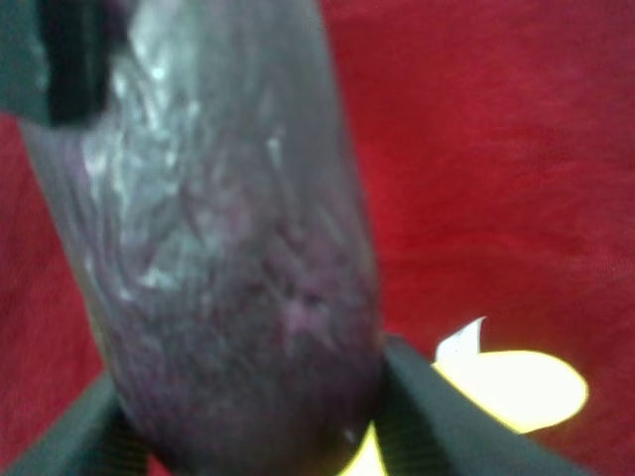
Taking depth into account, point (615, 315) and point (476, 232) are 3 inches apart.
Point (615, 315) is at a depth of 13 inches.
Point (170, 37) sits 3 inches from the camera.
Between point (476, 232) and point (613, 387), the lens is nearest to point (613, 387).
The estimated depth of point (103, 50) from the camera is 3 inches.
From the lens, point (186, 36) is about 3 inches away.
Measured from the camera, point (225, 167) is 3 inches away.
